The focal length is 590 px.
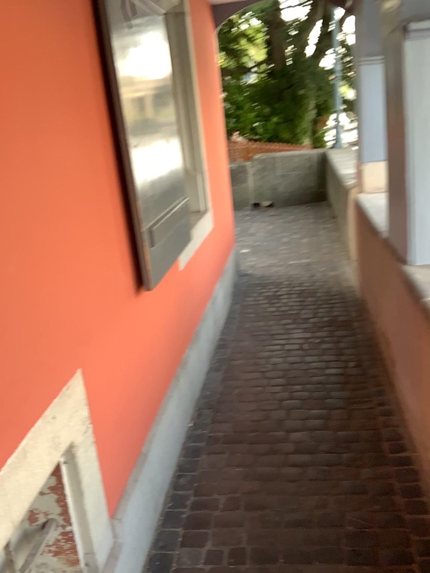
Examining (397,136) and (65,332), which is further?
(397,136)

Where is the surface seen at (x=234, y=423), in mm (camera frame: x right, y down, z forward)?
(92, 647, 2775)

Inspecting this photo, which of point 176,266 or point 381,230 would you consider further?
point 381,230

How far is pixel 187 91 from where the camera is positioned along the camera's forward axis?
11.1ft

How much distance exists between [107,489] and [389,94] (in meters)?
1.93

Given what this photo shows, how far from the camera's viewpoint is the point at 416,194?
7.85 feet

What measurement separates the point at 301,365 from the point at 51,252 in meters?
2.10

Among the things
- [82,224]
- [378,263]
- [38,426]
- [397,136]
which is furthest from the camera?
[378,263]

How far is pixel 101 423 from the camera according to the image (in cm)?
173

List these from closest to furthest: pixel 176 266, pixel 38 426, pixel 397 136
pixel 38 426 → pixel 397 136 → pixel 176 266

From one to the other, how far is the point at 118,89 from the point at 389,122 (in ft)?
3.96

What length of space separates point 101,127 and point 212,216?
2.20 m

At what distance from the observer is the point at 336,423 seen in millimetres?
2681

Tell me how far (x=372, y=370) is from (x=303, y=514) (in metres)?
1.24

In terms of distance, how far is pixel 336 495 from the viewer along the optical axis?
219 cm

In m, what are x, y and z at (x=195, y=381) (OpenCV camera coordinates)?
(-0.10, 0.50, 3.10)

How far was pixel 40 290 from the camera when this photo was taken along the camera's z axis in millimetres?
1403

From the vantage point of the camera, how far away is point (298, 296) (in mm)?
4462

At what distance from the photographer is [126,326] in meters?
2.04

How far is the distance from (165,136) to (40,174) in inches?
49.1

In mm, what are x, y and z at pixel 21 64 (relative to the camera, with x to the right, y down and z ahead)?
(-447, -514, 1387)

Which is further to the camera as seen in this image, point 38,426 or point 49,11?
point 49,11

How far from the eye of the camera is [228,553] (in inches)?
77.3
